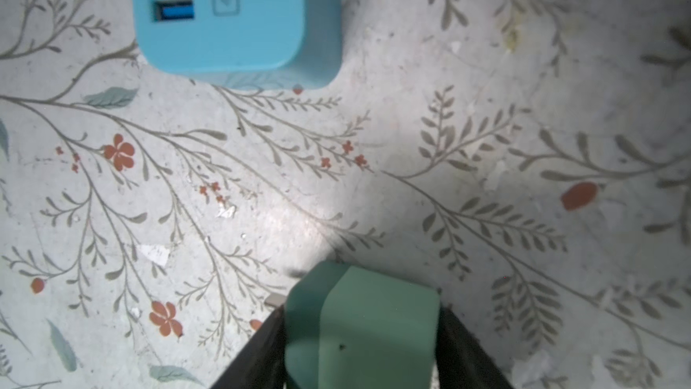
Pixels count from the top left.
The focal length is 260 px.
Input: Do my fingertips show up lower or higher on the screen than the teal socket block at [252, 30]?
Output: The fingertips are lower in the frame.
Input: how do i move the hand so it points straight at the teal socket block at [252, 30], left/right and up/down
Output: 2.6 cm left and 8.7 cm up, roughly.
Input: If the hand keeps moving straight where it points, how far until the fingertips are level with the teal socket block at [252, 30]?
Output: Roughly 1.2 cm.
